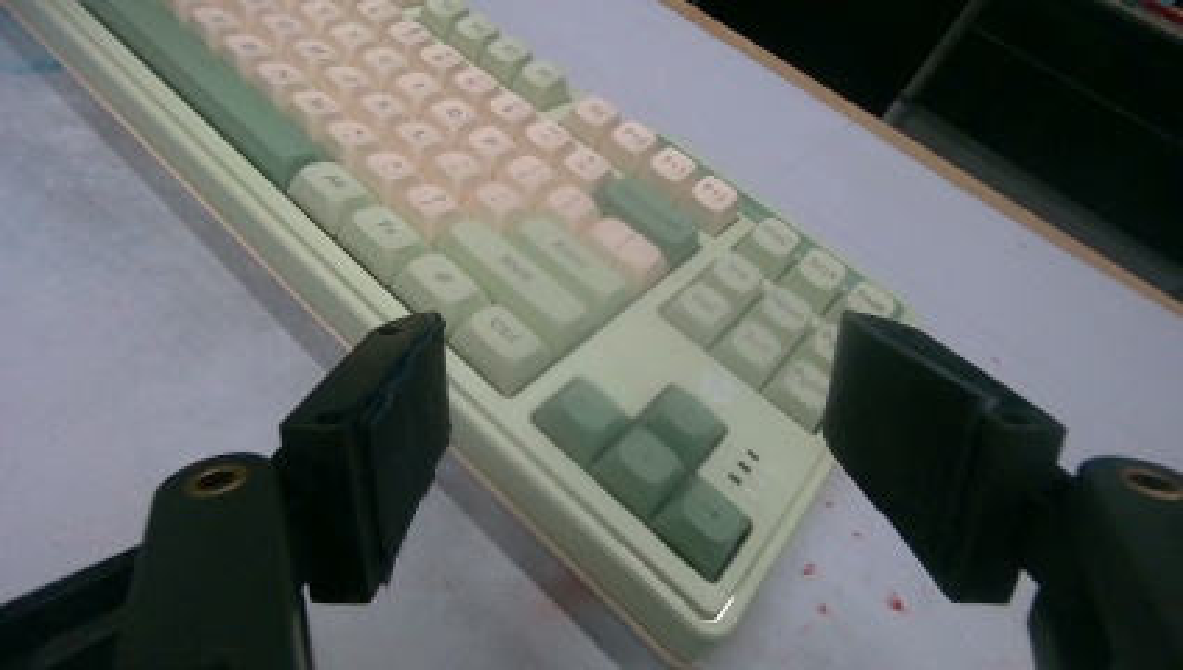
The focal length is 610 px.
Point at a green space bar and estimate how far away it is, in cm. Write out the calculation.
Position in the image: (232, 104)
Edges: (185, 98), (220, 61)
Size in pixels = sqrt((220 - 185)^2 + (98 - 61)^2) = 51 px
Real size: about 1.7 cm
Depth = focal length * real size / size in pixels = 610 * 1.7 / 51 = 20.3 cm
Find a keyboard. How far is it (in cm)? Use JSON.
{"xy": [392, 146], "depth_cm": 19.9}
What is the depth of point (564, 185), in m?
0.210
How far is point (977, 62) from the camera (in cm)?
135.7
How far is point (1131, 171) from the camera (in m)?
1.288
